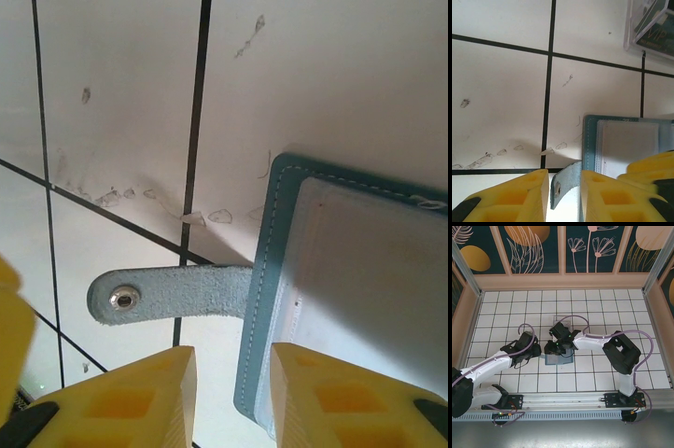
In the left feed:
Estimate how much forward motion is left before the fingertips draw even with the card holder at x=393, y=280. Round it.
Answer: 1 cm
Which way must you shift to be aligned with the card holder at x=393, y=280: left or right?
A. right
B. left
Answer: A
